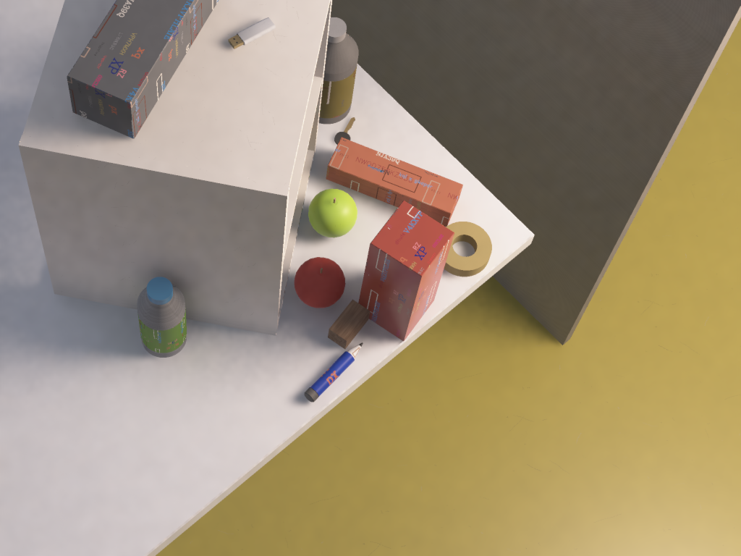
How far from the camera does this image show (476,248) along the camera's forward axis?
1.934 metres

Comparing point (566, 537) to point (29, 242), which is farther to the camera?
point (566, 537)

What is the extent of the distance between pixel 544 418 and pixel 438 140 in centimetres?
53.6

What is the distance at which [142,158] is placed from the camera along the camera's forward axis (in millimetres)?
1547

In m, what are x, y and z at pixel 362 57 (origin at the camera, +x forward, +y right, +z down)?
(2.671, -0.015, -0.393)

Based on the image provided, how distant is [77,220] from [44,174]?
97 mm

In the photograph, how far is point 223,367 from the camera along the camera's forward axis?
1847 millimetres

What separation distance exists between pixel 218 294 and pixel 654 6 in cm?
68.1

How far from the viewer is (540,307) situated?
2.734m

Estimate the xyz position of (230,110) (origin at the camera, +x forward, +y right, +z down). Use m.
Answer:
(1.582, -0.148, -0.177)

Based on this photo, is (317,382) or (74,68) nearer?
(74,68)

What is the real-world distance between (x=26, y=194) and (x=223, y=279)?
1.119 feet

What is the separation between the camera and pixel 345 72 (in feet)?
6.251

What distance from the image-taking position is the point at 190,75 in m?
1.596

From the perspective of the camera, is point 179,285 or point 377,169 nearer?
point 179,285

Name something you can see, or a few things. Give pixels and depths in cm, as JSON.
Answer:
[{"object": "USB stick", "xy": [252, 32], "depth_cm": 161.8}, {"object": "bottle", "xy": [162, 318], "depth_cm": 175.1}]

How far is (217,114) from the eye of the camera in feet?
5.179

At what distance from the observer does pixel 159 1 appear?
61.03 inches
